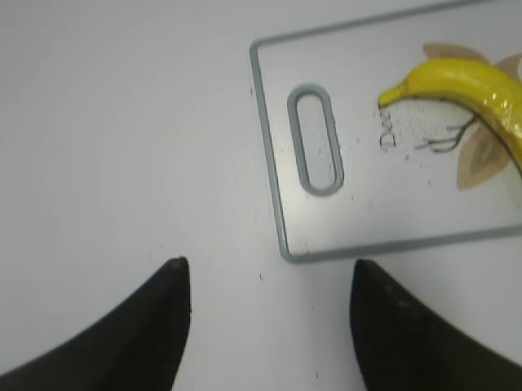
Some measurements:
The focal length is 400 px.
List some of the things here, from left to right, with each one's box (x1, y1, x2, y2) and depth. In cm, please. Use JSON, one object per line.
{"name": "white cutting board", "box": [251, 1, 522, 261], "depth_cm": 34.7}
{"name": "yellow banana", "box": [378, 58, 522, 170], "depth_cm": 31.9}

